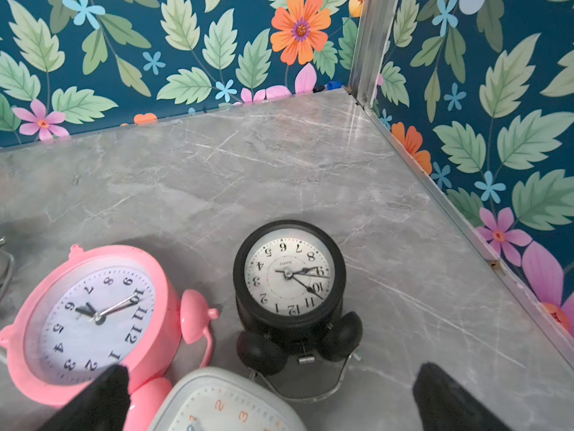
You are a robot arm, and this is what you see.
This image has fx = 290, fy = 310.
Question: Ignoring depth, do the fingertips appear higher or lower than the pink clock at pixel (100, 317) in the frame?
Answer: lower

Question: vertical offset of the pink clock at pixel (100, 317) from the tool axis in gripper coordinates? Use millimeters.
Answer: down by 69 mm

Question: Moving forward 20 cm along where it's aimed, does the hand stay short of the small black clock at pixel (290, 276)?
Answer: no

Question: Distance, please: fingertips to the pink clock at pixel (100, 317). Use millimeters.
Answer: about 166 mm

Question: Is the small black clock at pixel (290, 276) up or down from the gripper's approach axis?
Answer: down

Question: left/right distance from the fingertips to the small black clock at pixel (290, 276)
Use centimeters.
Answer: right by 1.9 cm

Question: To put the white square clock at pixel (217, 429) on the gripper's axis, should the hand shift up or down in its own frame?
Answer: down

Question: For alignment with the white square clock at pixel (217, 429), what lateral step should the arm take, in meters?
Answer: left by 0.025 m

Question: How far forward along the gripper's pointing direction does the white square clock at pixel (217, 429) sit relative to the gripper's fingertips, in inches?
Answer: about 1.1 in

